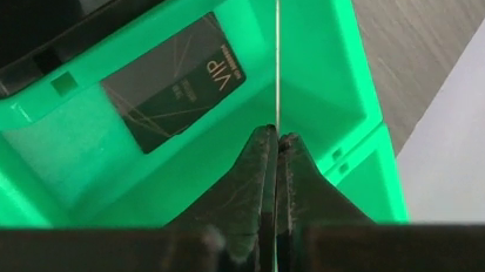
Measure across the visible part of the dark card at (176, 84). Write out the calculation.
True span ≈ 7.0 cm
Edge pixels: (123, 118), (231, 50)
Span in pixels = sqrt((231 - 123)^2 + (118 - 50)^2) = 128 px
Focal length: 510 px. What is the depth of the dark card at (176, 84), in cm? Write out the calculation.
Distance = focal length * true span / span in pixels = 510 * 7.0 / 128 = 27.9 cm
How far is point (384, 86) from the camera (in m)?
0.396
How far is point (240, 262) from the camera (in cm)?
4.2
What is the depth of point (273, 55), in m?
0.305
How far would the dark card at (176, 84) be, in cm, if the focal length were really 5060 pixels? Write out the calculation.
Distance = focal length * true span / span in pixels = 5060 * 7.0 / 128 = 276.7 cm
